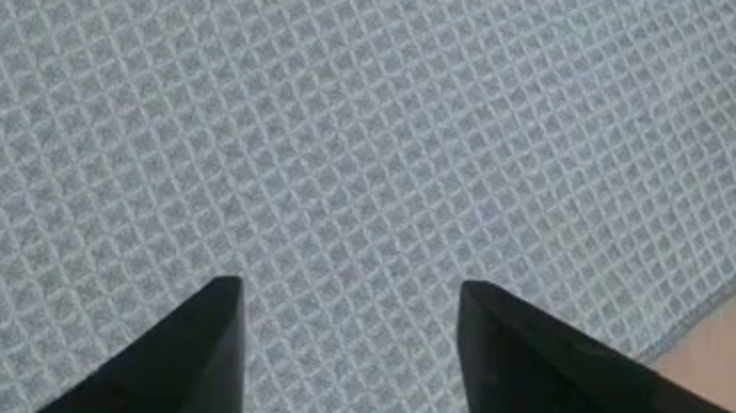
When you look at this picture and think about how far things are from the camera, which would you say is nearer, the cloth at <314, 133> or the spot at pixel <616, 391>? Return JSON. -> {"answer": "spot at pixel <616, 391>"}
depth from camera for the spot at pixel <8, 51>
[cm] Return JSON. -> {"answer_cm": 18.2}
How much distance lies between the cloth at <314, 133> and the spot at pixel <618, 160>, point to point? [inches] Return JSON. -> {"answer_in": 4.2}
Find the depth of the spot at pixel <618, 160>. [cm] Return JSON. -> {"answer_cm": 25.8}
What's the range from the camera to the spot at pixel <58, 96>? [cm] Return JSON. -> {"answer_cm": 18.6}
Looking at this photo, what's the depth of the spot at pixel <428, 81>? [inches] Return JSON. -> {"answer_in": 9.1}
